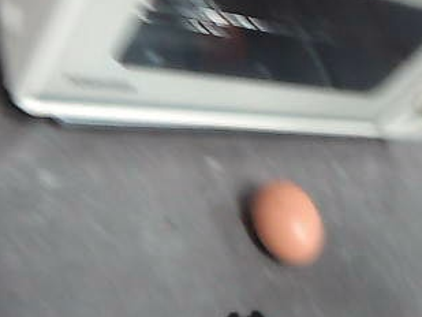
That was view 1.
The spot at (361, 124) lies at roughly 51.7 cm from the camera.
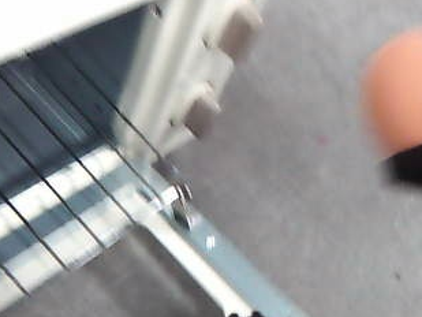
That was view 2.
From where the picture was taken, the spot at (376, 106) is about 19.2 cm away.
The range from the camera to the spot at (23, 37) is 23.6 cm.
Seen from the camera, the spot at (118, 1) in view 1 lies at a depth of 31.4 cm.
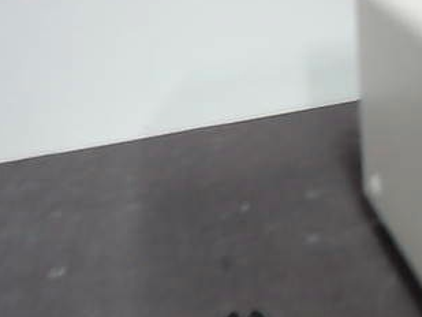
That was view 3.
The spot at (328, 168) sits 62.2 cm from the camera.
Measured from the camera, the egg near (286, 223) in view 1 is 40.8 cm away.
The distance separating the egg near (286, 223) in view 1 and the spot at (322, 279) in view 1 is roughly 6.1 cm.
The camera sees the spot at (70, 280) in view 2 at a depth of 40.4 cm.
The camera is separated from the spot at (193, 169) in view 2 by 48.9 cm.
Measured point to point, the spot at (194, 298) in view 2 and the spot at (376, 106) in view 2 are 26.6 cm apart.
